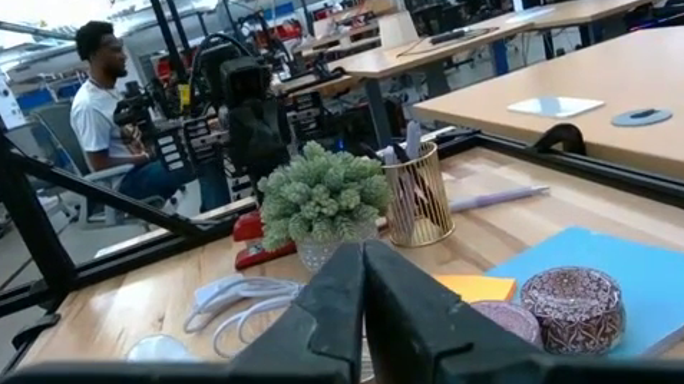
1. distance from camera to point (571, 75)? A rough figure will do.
105 cm.
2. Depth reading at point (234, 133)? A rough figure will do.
57 cm.
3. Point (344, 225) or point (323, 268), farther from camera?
Point (344, 225).
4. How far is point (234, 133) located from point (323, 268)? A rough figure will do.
50 cm.
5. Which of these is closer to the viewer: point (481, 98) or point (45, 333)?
Point (45, 333).
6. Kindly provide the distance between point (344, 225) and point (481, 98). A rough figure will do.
73 cm.
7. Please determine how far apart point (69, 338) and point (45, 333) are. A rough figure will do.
7 cm.
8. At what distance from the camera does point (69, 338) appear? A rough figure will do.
56 cm.
